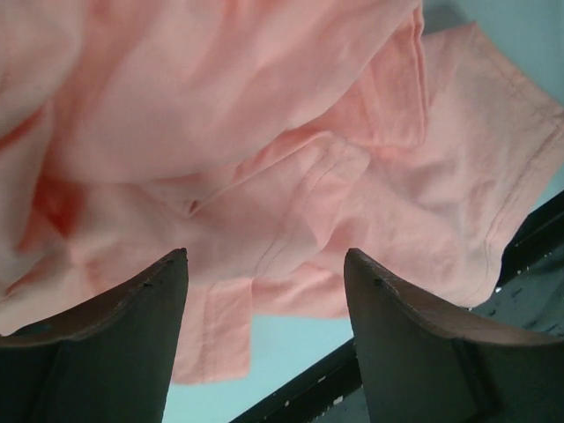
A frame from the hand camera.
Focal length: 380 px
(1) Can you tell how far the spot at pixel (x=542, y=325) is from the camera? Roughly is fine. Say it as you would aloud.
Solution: twenty-nine centimetres
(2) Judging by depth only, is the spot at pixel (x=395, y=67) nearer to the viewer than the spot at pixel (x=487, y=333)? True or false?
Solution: false
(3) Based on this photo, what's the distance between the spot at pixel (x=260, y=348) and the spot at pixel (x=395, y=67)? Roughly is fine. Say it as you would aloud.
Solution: seventeen centimetres
